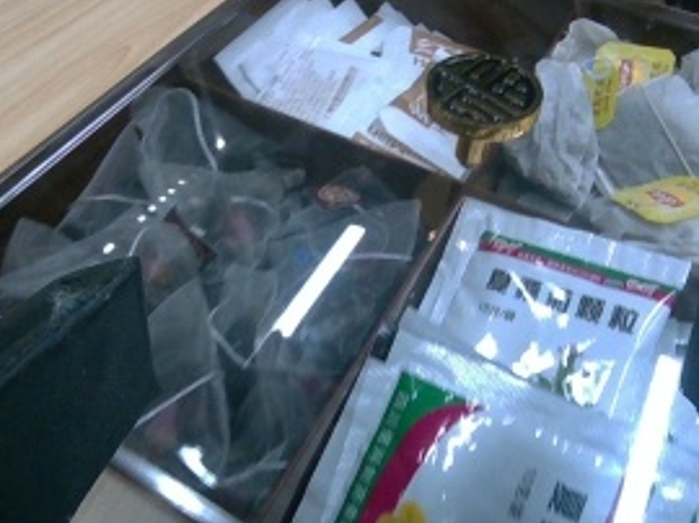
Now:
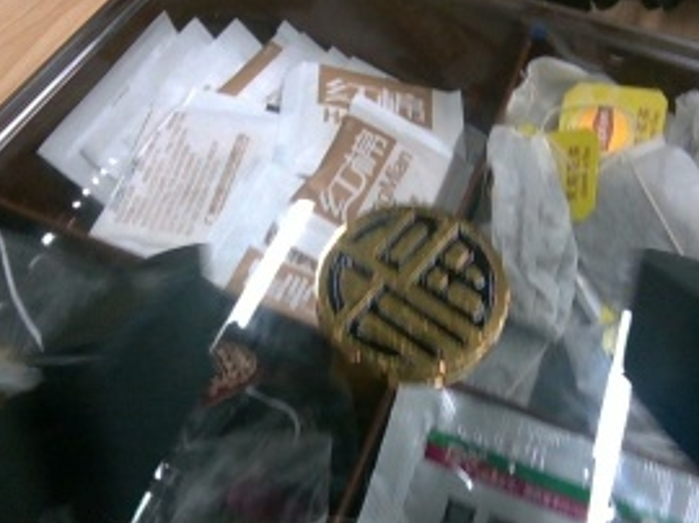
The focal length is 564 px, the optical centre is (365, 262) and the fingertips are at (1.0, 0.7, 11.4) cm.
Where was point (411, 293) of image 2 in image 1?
[482, 93]
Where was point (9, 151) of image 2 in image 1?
[198, 52]
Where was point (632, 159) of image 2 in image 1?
[644, 86]
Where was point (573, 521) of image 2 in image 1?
[580, 279]
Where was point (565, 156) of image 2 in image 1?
[594, 85]
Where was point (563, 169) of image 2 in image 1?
[591, 93]
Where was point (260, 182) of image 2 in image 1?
[365, 96]
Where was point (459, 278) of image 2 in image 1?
[512, 88]
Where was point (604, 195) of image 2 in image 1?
[620, 110]
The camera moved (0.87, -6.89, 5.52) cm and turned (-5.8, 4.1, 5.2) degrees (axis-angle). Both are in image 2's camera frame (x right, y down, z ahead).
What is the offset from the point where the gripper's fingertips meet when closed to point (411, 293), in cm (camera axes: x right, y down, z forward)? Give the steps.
In image 1: (482, 93)
Lens distortion: small
Without the rotation = (482, 93) rotated by (5.8, -4.1, -5.2) degrees = (425, 23)
Shift in y = 23 − 293 = -270 px
Pixels from centre = 23 − 262 = -239 px
Depth = (focal length × move down − pixels from centre × move ahead) / shift = (564 × (-6.89) − (-239) × 5.52) / (-270) = (-3885.96 − (-1319.28)) / (-270) = -2566.68 / (-270) = 9.5 cm
Right of the camera = (x − centre x) × depth / focal length = (411 − 365) × 9.5 / 564 = 0.8 cm
Down from the camera = (y − centre y) × depth / focal length = (293 − 262) × 9.5 / 564 = 0.5 cm
From the fingertips = (right, down, depth) − fingertips = (0.8, 0.5, 9.5) − (1.0, 0.7, 11.4) = (-0.2, -0.2, -1.9) cm
Between the fingers? yes
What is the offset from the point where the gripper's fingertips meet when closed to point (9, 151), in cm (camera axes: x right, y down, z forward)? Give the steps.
In image 1: (198, 52)
Lens distortion: small
Without the rotation = (198, 52) rotated by (5.8, -4.1, -5.2) degrees = (122, -3)
Shift in y = -3 − 151 = -154 px
Pixels from centre = -3 − 262 = -265 px
Depth = (focal length × move down − pixels from centre × move ahead) / shift = (564 × (-6.89) − (-265) × 5.52) / (-154) = (-3885.96 − (-1462.8)) / (-154) = -2423.16 / (-154) = 15.7 cm
Right of the camera = (x − centre x) × depth / focal length = (9 − 365) × 15.7 / 564 = -9.9 cm
Down from the camera = (y − centre y) × depth / focal length = (151 − 262) × 15.7 / 564 = -3.1 cm
From the fingertips = (right, down, depth) − fingertips = (-9.9, -3.1, 15.7) − (1.0, 0.7, 11.4) = (-10.9, -3.8, 4.3) cm
Between the fingers? no
